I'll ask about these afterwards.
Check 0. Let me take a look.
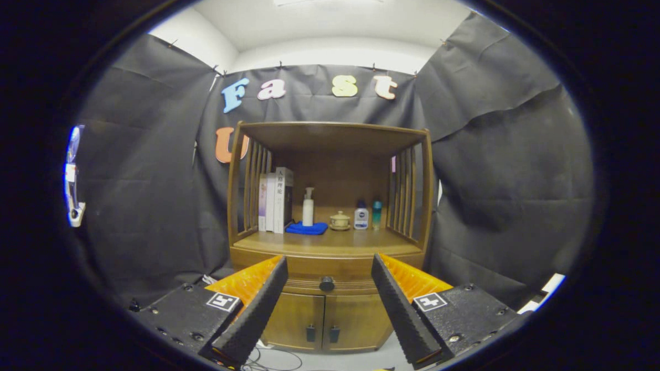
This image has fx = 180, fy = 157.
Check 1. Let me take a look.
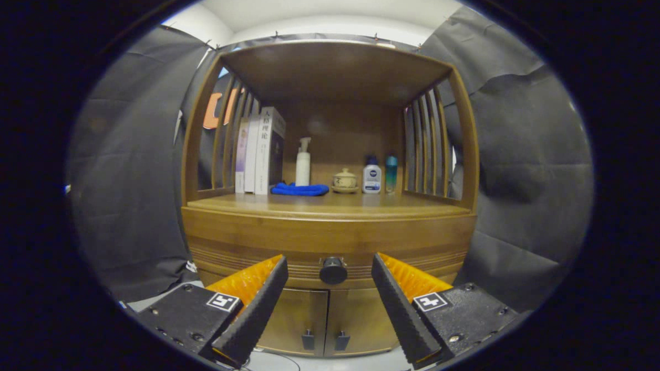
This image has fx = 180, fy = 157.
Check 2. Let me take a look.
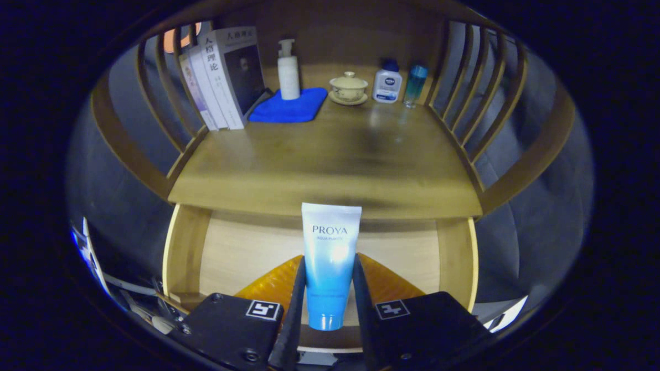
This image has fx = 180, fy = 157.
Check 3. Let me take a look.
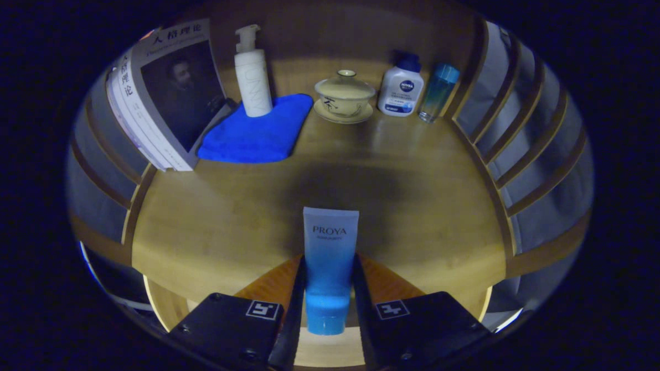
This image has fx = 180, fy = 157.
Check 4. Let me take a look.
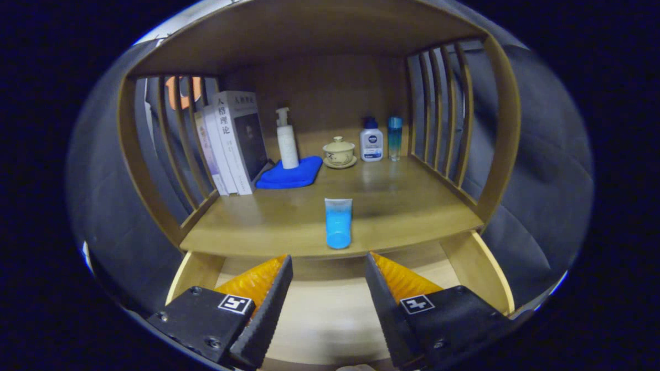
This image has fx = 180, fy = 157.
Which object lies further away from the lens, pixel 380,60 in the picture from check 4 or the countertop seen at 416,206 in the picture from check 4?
Pixel 380,60 in the picture from check 4 is the farther one.

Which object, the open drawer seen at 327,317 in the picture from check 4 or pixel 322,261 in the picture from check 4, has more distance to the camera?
Pixel 322,261 in the picture from check 4 is the farther one.

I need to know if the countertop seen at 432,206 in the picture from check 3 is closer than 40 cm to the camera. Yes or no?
Yes.

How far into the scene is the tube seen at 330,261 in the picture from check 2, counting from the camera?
Its depth is about 11.8 cm.

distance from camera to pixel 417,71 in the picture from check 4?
32.4 cm, roughly.

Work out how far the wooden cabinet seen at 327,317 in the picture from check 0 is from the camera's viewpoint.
About 38.6 cm from the camera.

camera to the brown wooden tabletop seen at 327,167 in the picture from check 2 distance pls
Somewhere near 25.3 cm.

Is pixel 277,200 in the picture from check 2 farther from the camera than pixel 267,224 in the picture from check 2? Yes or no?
No.

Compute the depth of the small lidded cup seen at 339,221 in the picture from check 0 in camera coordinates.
69.3 cm from the camera.

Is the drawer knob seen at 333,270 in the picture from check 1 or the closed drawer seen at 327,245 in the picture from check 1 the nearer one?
Closer: the drawer knob

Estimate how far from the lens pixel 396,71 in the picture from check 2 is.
Estimated at 28.5 cm.

